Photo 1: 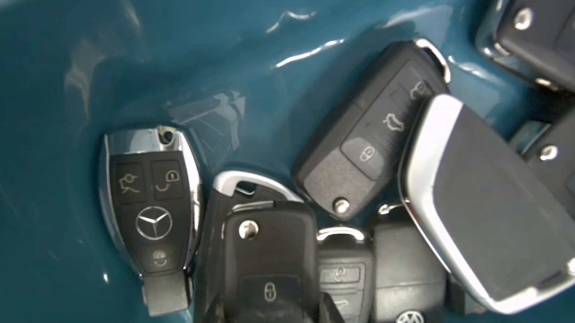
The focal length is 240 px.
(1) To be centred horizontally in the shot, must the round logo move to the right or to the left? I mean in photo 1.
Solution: right
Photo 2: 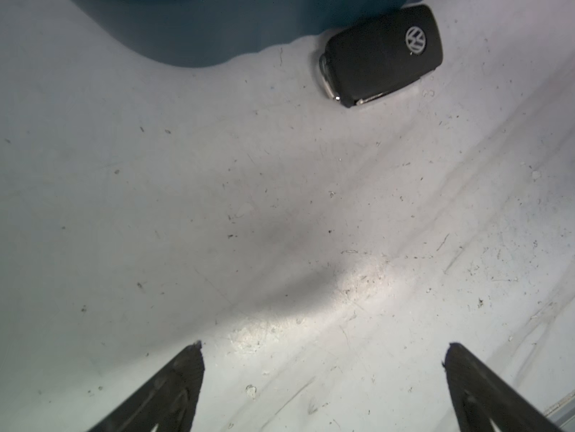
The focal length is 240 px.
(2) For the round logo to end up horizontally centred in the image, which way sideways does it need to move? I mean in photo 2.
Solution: left
